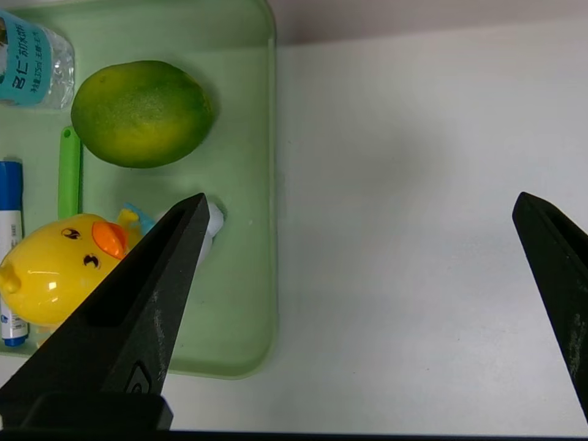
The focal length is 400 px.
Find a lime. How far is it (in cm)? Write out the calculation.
Pixel: (142, 113)
Opposite edges: (72, 126), (211, 103)
Apparent size = √((211 − 72)² + (126 − 103)²) = 141 px
Real size ≈ 8.3 cm
Depth = focal length × real size / apparent size = 400 × 8.3 / 141 = 23.5 cm
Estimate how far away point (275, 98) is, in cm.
27.7
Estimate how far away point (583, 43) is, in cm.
24.1
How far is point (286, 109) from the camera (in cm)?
27.7
